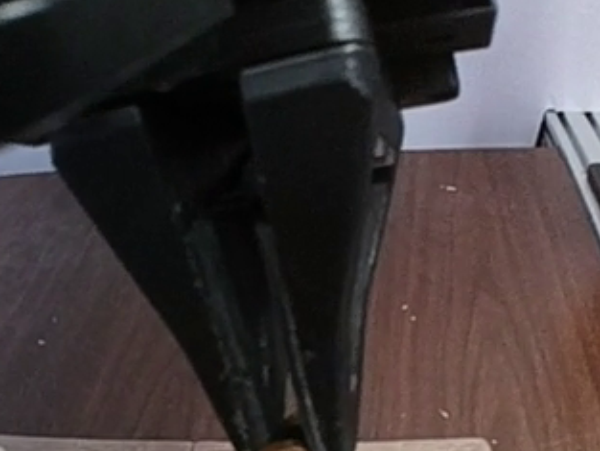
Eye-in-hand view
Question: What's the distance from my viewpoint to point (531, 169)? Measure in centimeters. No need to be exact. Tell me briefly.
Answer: Point (531, 169) is at a depth of 53cm.

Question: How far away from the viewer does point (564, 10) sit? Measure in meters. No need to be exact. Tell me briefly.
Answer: Relative to the camera, point (564, 10) sits at a depth of 0.56m.

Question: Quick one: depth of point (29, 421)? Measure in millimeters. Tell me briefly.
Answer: In this image, the depth of point (29, 421) is roughly 353mm.

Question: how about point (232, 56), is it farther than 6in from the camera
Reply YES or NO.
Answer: NO.

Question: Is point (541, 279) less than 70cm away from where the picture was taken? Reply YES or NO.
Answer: YES.

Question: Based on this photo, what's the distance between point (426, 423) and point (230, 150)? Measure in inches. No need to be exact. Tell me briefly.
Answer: The actual distance between point (426, 423) and point (230, 150) is close to 10in.

